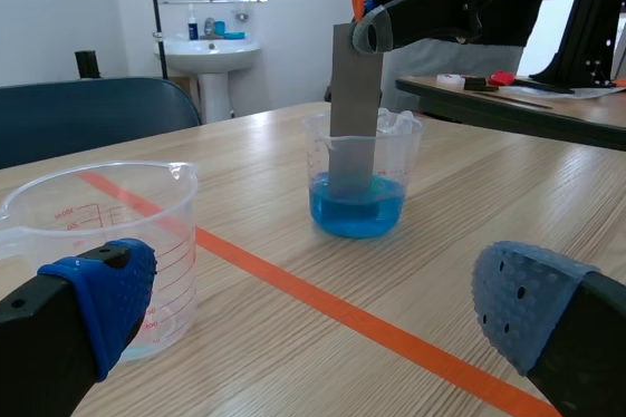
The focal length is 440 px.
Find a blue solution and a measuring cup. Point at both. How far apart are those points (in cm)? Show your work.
Blue solution: at (369, 214), depth ≈ 34.5 cm
Measuring cup: at (359, 174), depth ≈ 32.3 cm
Difference in the image plane ≈ 3.0 cm
Depth difference = 34.5 - 32.3 = 2.2 cm
Total distance = √(difference in the image plane² + depth difference²) = √(3.0² + 2.2²) = 3.7 cm
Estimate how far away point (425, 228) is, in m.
0.380
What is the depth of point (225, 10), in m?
2.193
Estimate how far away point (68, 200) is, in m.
0.245
